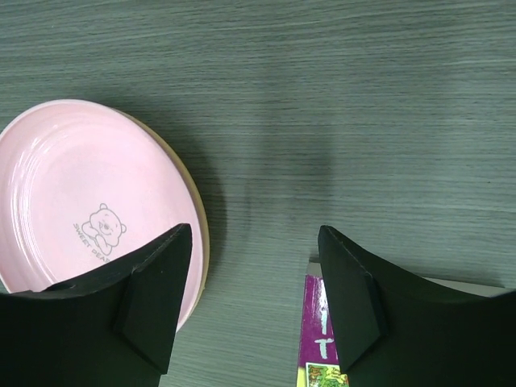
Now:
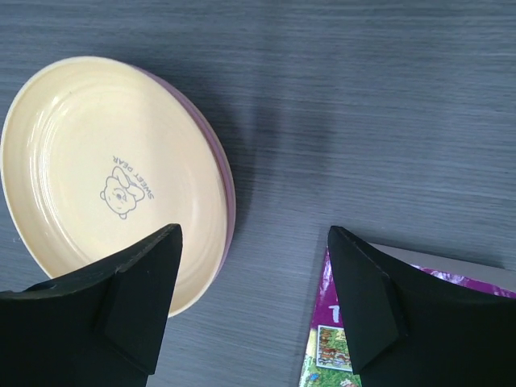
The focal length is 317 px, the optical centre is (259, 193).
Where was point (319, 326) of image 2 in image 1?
[307, 364]
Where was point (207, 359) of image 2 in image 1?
out of view
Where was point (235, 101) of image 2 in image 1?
[204, 131]
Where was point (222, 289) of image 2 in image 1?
[206, 326]
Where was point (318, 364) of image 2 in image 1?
out of view
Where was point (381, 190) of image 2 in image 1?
[359, 210]
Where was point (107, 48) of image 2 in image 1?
[81, 90]
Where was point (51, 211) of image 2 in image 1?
[29, 254]
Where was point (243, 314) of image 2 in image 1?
[229, 353]
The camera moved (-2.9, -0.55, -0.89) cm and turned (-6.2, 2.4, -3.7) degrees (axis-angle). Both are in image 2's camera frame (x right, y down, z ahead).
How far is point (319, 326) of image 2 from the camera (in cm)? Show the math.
In image 1: (307, 364)
Lens distortion: small
Corrected for the turn = (307, 364) rotated by (6.2, -2.4, 3.7) degrees = (282, 323)
Shift in x = 282 - 319 = -37 px
Pixels from centre = 282 - 259 = 23 px
Depth = (focal length × move right - pixels from centre × move ahead) / shift = (317 × (-2.9) - 23 × (-0.89)) / (-37) = (-919.3 - (-20.47)) / (-37) = -898.83 / (-37) = 24.3 cm
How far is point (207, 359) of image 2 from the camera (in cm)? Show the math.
In image 1: out of view, so can't triangulate
Depth by eye ≈ 30.0 cm
